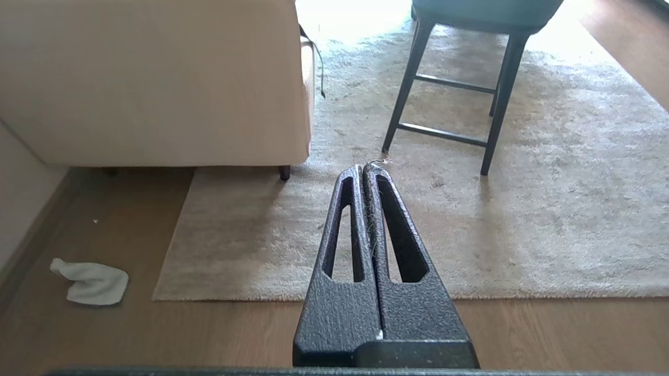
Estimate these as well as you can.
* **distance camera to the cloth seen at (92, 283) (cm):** 94.5
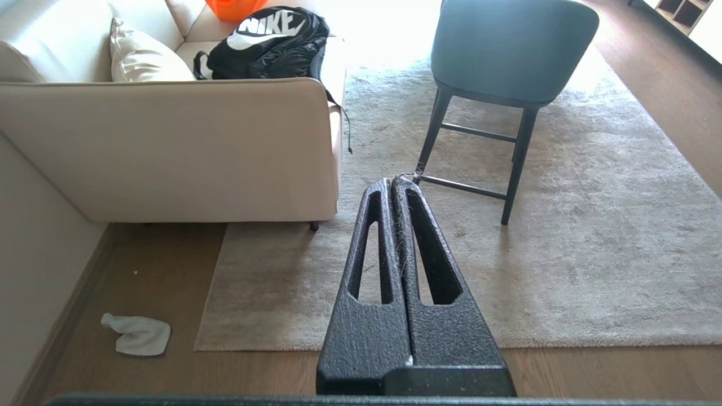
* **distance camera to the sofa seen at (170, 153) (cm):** 97.3
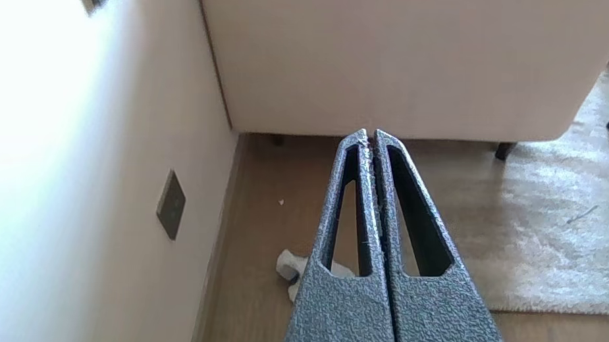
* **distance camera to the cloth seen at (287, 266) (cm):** 92.3
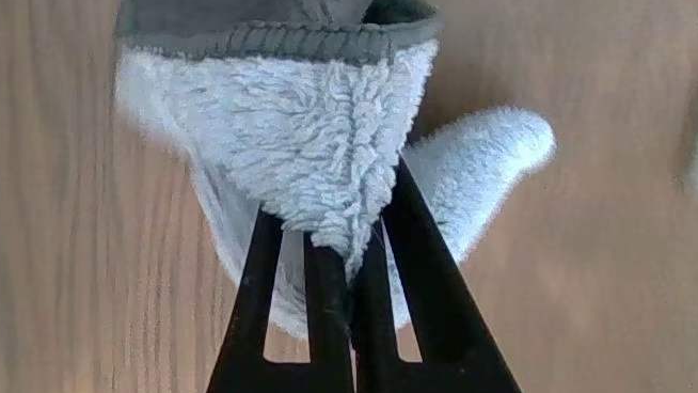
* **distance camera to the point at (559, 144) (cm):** 28.5
